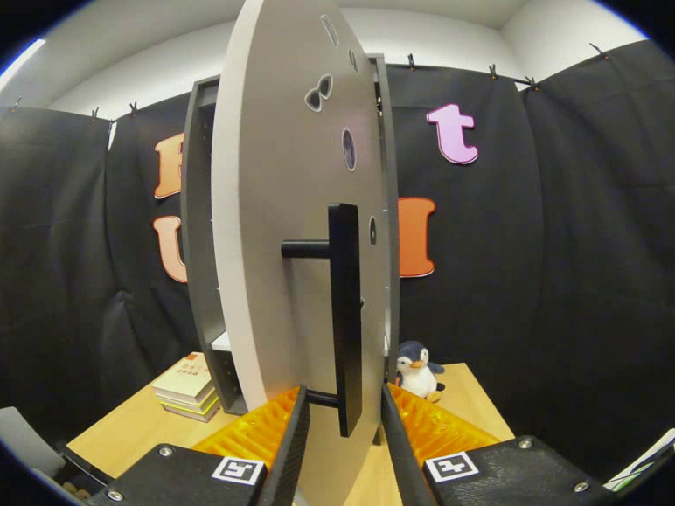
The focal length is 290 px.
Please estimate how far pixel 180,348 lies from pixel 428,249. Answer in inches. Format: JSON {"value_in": 47.2}
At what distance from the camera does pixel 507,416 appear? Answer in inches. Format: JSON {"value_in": 41.5}
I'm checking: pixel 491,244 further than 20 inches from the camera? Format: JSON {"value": true}
